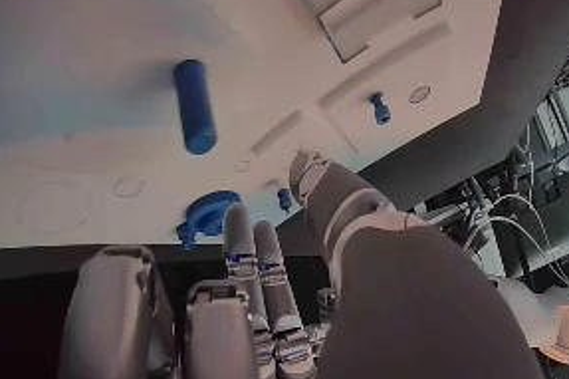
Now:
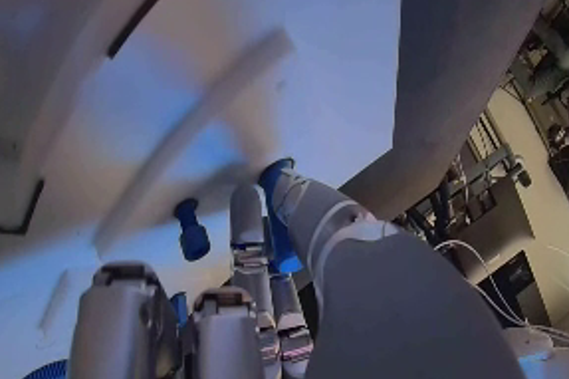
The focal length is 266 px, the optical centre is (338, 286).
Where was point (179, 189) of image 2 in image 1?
[378, 86]
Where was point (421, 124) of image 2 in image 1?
[499, 92]
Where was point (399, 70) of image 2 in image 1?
[490, 53]
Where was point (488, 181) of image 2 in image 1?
[555, 172]
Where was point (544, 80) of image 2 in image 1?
out of view
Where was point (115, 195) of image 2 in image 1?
[350, 76]
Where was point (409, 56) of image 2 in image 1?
[497, 46]
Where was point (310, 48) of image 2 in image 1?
[452, 35]
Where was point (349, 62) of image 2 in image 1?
[467, 45]
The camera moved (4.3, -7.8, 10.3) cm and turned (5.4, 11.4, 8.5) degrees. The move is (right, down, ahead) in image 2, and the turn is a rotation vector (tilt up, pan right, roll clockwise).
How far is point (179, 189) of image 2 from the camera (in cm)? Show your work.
Match in image 1: (378, 86)
Lens distortion: too large to triangulate
Depth by eye ≈ 9.9 cm
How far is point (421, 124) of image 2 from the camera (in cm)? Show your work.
Match in image 1: (499, 92)
Lens distortion: too large to triangulate
Depth by eye ≈ 23.1 cm
